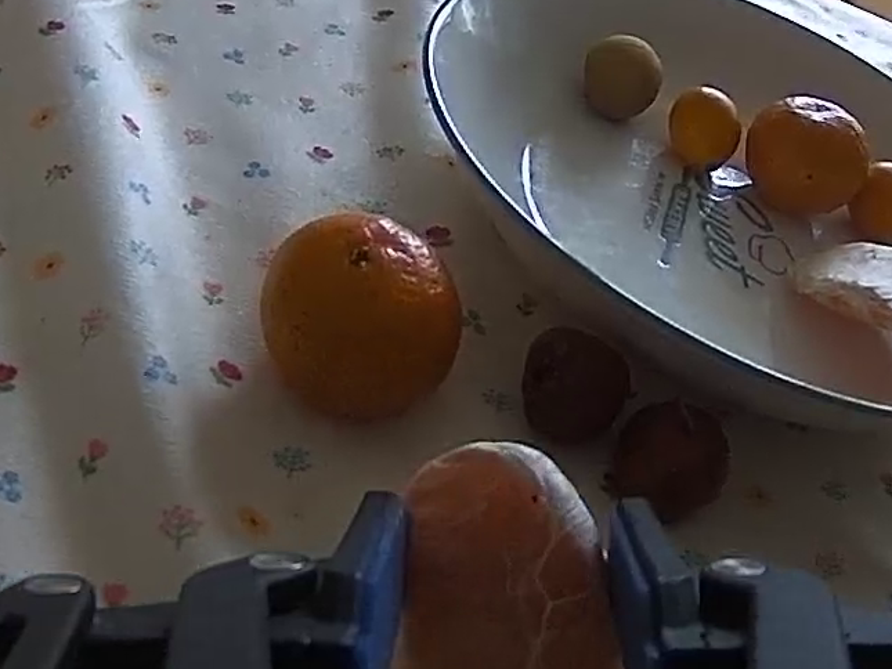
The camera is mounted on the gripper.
Say which is more distant from the camera: the tangerine at (x=361, y=314) or the peeled orange citrus segment at (x=515, y=640).
A. the peeled orange citrus segment
B. the tangerine
B. the tangerine
Not the length, the width: how wide is the tangerine at (x=361, y=314)?
A. 4.1 cm
B. 8.8 cm
A. 4.1 cm
Find the distance between the peeled orange citrus segment at (x=515, y=640) and the tangerine at (x=361, y=314).
A. 14.9 cm
B. 5.9 cm
C. 9.4 cm
C. 9.4 cm
